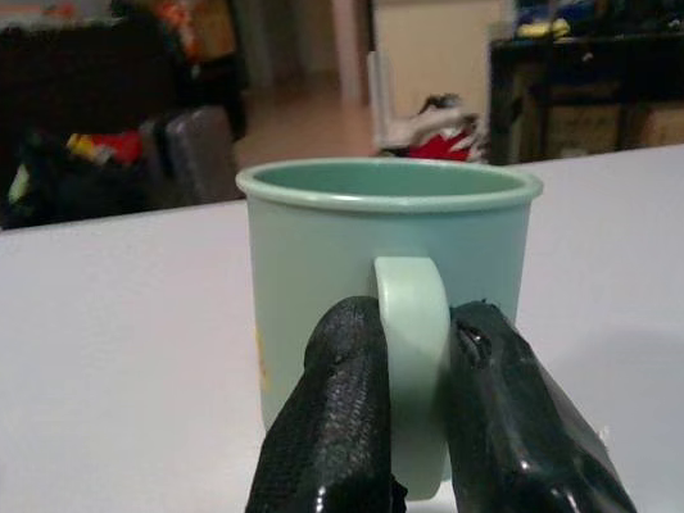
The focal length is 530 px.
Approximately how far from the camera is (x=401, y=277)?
9.2cm

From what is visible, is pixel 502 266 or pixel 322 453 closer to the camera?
pixel 322 453

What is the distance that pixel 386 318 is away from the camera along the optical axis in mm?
83

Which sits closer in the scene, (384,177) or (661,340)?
(384,177)

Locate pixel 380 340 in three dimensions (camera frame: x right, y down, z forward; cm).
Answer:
(0.6, 1.3, 7.9)

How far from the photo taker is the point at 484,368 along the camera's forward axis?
2.85 inches

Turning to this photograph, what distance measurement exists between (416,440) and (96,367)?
0.271 metres

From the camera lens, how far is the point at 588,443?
2.51 inches

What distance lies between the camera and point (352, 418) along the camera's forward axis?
63mm

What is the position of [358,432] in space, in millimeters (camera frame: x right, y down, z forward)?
(2, 21, 62)

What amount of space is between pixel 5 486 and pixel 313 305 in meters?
0.209

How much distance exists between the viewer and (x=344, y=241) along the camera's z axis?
107 millimetres

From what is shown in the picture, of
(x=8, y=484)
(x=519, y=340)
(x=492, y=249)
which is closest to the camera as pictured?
(x=519, y=340)

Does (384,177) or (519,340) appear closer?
(519,340)

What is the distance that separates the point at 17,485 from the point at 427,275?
0.772 feet

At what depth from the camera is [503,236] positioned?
113mm

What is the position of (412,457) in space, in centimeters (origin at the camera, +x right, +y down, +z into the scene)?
(1.2, 3.6, 9.0)

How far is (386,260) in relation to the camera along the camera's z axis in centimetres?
10.0

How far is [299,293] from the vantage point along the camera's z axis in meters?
0.116

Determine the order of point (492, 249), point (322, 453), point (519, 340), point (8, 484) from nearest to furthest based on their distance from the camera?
point (322, 453) → point (519, 340) → point (492, 249) → point (8, 484)

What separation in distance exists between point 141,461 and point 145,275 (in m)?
0.197
